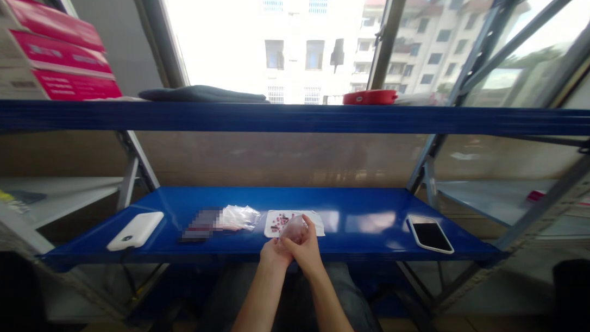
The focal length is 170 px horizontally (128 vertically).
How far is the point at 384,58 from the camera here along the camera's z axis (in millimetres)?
739

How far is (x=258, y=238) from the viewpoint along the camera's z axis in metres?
0.47

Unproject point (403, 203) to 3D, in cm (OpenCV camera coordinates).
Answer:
(50.2, 23.4, 80.0)

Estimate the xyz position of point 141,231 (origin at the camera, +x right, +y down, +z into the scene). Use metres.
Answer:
(-0.402, 0.229, 0.439)

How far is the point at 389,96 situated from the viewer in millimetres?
270

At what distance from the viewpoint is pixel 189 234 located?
44.2 cm

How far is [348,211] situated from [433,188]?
44.2 centimetres

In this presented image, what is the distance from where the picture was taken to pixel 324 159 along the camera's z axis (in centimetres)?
98.0

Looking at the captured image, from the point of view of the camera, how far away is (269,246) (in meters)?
0.34

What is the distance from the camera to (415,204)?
765 millimetres

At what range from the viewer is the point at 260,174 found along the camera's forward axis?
1120mm

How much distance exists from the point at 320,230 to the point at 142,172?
78.0 centimetres

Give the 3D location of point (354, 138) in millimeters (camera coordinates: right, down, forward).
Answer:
(299, -184, 880)

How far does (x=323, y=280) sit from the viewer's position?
284 mm
